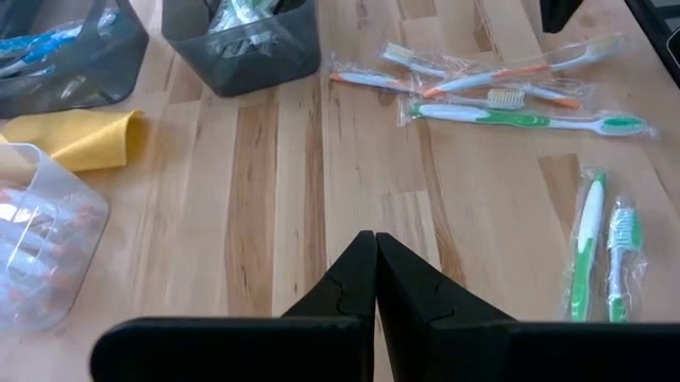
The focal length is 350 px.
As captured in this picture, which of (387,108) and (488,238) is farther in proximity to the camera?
(387,108)

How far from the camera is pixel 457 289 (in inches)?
2.70

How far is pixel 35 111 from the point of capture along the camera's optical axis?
394 millimetres

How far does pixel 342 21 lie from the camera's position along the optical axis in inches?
15.56

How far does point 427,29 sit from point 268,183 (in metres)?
0.239

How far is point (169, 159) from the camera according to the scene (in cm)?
34.6

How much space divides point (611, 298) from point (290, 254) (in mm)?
237

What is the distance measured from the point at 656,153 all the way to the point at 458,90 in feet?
0.549

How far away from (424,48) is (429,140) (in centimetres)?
11.5

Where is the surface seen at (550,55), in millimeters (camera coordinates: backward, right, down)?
(-333, 204, -136)

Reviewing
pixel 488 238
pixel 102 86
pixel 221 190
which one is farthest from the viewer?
pixel 102 86

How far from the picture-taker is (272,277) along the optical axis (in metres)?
0.280

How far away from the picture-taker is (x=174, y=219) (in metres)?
0.316

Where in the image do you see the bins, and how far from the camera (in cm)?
(247, 62), 32.9 cm

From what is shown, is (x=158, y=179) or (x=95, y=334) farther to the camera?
(x=158, y=179)

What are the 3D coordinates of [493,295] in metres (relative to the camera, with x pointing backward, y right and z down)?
(-0.251, 0.111, 0.074)

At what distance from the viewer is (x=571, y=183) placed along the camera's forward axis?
0.910 feet

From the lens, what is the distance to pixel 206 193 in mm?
323
